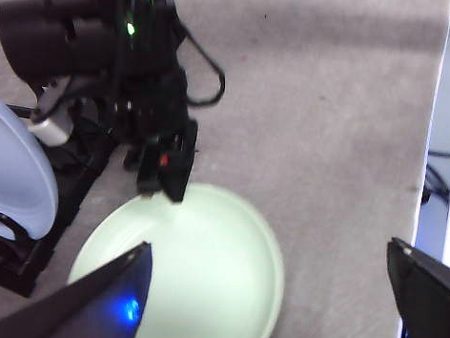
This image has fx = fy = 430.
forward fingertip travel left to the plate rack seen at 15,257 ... 0.281 m
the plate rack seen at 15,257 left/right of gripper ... left
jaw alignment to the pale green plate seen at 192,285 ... 0.077 m left / 0.185 m down
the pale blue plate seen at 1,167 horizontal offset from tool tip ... 0.274 m left
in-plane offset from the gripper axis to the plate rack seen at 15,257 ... 0.263 m left / 0.173 m down
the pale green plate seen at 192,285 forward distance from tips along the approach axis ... 0.249 m
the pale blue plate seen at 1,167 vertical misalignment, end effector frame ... 0.085 m down
